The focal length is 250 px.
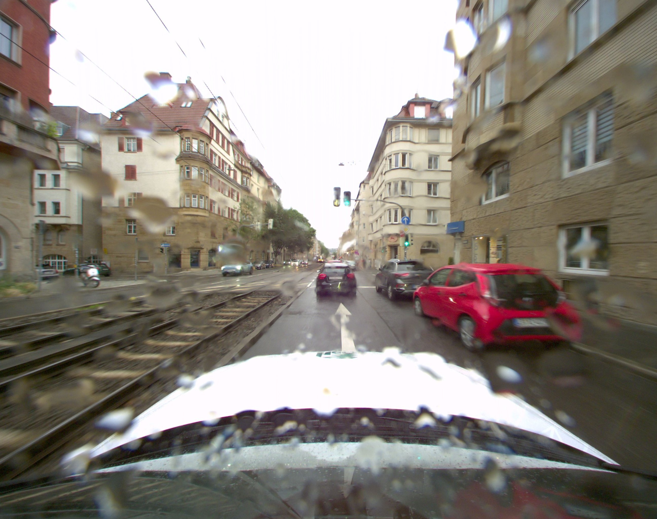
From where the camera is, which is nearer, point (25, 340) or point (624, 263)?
point (25, 340)

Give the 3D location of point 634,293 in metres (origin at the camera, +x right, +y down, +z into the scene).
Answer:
(6.74, 0.78, 5.50)

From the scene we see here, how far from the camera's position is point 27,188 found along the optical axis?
13.0 m

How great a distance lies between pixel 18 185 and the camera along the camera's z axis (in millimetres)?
12663

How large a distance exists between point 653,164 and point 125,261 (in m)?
39.9

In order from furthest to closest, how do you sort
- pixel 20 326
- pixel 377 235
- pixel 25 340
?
1. pixel 377 235
2. pixel 20 326
3. pixel 25 340

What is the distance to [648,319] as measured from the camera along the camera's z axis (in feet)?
17.2

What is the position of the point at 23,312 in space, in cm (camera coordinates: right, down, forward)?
(-860, 150, 683)

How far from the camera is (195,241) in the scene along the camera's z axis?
29364 mm

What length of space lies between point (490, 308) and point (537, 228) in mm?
6279

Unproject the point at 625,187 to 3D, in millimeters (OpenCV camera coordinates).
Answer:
(6766, -1615, 5681)

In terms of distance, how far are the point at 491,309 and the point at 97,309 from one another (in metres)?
10.0

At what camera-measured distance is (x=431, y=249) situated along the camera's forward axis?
3269 centimetres

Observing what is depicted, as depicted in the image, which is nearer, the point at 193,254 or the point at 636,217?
the point at 636,217

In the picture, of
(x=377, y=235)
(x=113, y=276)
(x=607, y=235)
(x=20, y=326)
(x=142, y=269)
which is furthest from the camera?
(x=377, y=235)

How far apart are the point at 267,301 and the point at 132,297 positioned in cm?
514

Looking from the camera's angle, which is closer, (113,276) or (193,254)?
(113,276)

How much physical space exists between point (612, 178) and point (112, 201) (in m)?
40.8

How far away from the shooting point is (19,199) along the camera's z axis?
12.7 metres

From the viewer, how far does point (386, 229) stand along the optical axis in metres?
29.8

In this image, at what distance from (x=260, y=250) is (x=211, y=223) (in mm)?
21601

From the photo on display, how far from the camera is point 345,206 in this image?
1685cm

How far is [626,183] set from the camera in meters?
5.66
